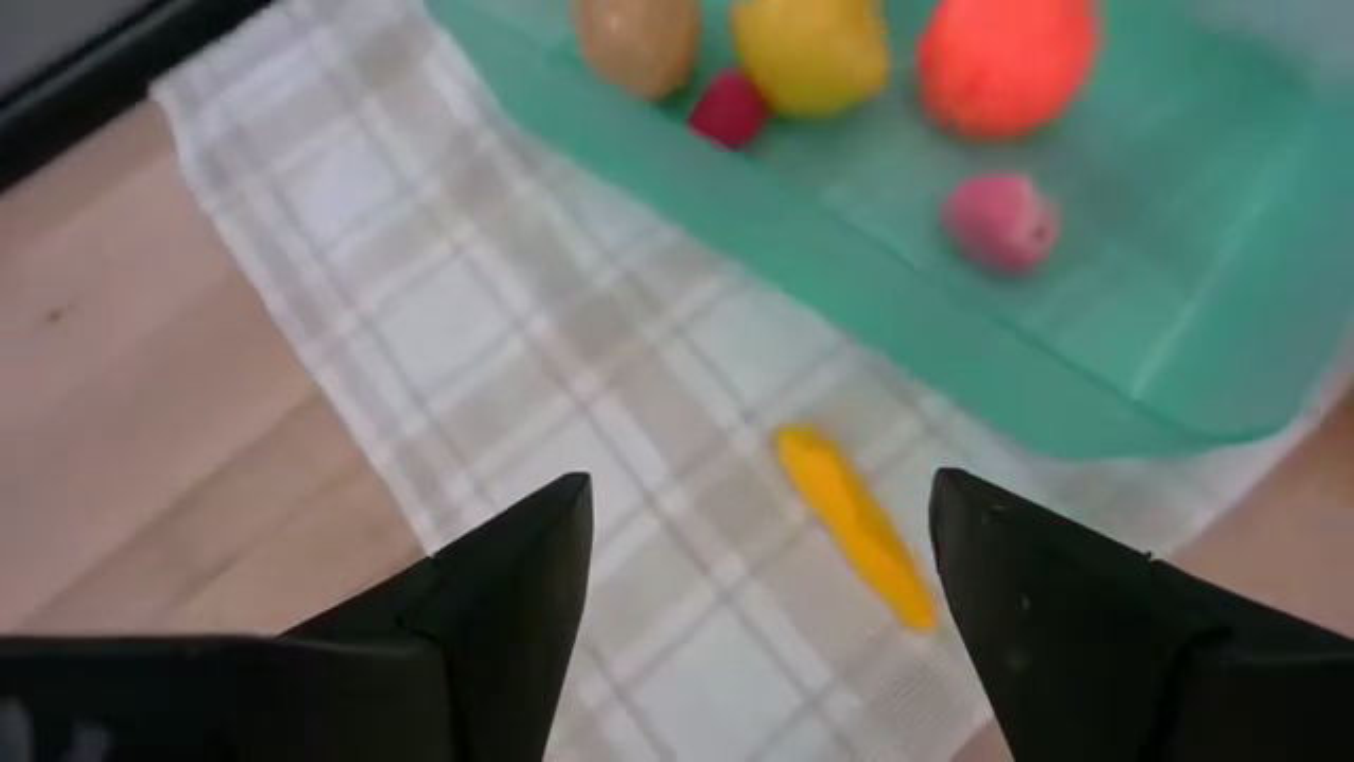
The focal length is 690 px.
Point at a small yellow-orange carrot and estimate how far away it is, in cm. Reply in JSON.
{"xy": [851, 525], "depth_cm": 18.7}
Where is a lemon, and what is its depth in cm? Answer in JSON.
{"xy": [809, 49], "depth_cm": 20.6}
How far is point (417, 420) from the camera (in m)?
0.206
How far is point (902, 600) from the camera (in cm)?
18.2
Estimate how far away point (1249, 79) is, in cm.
22.9
